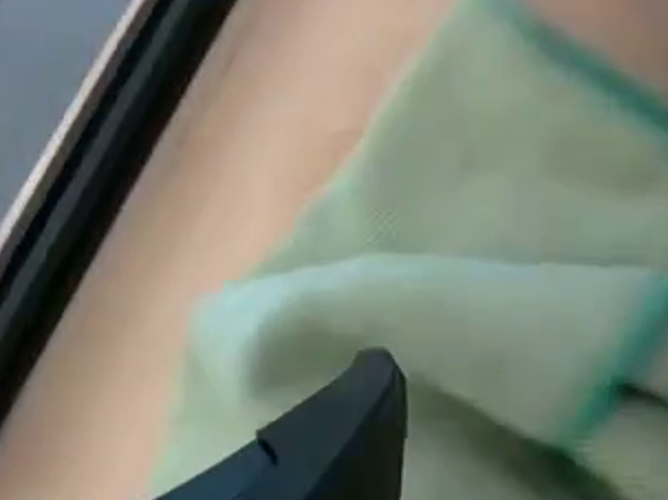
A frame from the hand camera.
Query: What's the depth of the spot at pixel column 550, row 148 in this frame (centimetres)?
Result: 19.8
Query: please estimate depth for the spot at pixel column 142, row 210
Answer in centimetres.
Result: 31.6
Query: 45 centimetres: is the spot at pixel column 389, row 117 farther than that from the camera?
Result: No
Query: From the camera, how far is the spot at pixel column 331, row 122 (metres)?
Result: 0.287
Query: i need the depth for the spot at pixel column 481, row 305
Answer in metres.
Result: 0.155
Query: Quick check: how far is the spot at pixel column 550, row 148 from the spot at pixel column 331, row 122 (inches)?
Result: 4.3
